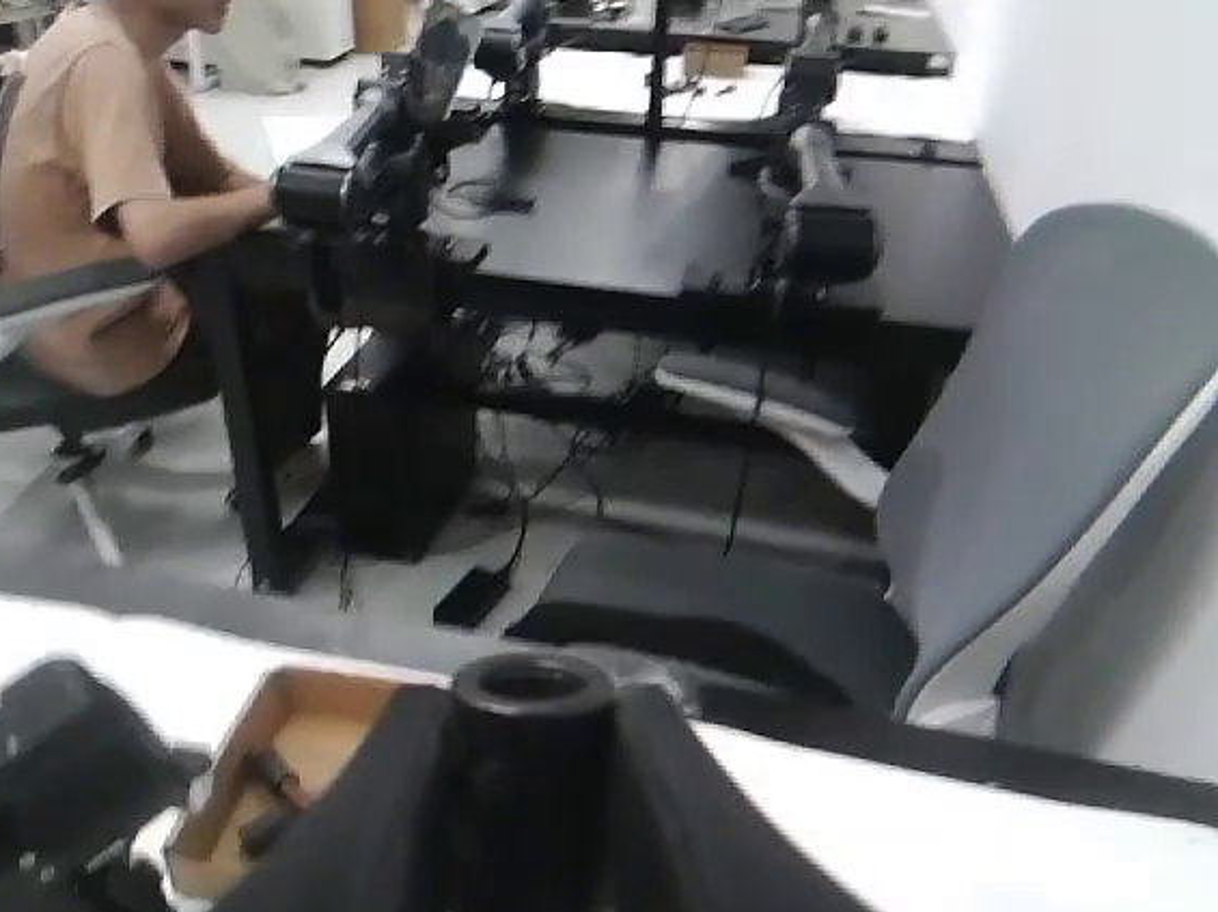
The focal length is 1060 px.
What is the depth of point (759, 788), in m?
0.676
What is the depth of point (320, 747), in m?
0.695
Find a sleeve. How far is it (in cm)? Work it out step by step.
Location: (113, 130)
Endpoints: (92, 49), (130, 200)
Size in pixels = √((130 - 92)² + (200 - 49)²) = 156 px
True size ≈ 22.1 cm
Depth = focal length · true size / size in pixels = 1060 · 22.1 / 156 = 150.2 cm
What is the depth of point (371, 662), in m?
0.767
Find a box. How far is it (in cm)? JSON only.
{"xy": [315, 716], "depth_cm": 71.5}
